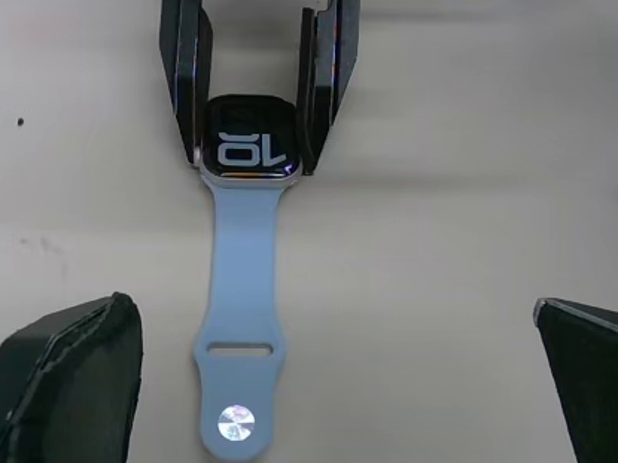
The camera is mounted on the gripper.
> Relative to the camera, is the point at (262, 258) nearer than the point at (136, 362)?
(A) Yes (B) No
B
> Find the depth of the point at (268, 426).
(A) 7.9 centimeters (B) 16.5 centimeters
B
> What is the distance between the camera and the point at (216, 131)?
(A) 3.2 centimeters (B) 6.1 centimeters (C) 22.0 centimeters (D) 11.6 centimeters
C
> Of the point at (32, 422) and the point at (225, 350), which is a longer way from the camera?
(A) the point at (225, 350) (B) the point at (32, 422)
A
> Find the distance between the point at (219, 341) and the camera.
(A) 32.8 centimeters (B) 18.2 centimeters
B
